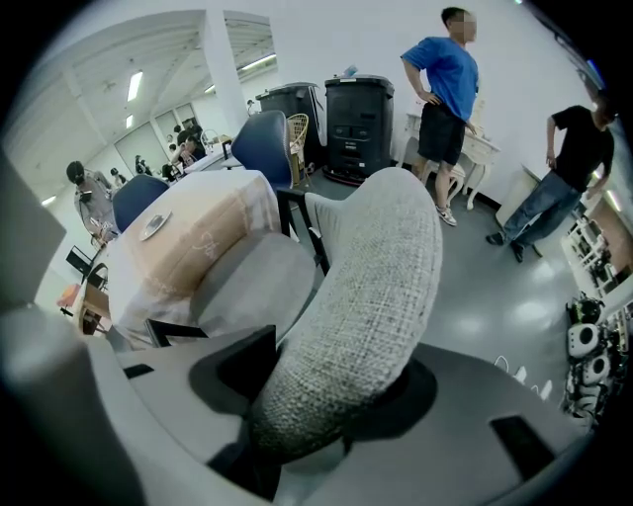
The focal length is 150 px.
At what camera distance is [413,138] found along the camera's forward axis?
109.5 cm

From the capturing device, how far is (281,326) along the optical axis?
14.75 inches

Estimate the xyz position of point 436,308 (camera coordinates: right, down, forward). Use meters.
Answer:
(0.750, 0.318, 0.715)

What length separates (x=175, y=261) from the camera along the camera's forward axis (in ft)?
0.951

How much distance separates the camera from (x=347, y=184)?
1485mm

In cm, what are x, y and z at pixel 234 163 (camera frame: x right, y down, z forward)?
(-75.0, -90.5, 122.9)

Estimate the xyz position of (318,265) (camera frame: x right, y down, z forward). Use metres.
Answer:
(0.025, 0.033, 0.527)

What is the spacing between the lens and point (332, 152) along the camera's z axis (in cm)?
133.0

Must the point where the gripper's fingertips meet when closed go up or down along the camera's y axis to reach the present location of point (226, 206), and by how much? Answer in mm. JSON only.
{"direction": "up", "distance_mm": 192}

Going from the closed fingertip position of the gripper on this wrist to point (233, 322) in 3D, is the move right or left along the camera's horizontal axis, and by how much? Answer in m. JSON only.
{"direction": "left", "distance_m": 0.215}

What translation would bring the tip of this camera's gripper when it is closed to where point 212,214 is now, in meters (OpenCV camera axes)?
(-0.254, -0.161, 0.236)

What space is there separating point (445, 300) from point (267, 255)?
105.4 centimetres

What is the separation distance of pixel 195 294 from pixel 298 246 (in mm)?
400

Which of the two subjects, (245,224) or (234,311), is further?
(245,224)

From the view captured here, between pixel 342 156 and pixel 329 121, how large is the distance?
36.4cm

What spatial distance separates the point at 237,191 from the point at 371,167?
134.3cm

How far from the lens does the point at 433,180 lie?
4.738 feet

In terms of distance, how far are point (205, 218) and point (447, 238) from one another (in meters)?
1.545

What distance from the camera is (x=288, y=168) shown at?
0.695m

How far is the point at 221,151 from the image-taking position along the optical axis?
1.433m

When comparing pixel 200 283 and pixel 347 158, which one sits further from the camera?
pixel 347 158

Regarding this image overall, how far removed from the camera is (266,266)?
1.564 feet

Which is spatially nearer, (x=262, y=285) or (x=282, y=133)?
(x=262, y=285)

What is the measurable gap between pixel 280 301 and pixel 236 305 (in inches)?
5.25

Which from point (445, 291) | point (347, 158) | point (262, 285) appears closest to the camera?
point (262, 285)

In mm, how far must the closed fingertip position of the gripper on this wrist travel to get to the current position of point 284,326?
309

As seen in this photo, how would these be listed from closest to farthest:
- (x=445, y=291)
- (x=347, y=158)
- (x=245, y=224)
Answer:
(x=245, y=224), (x=445, y=291), (x=347, y=158)
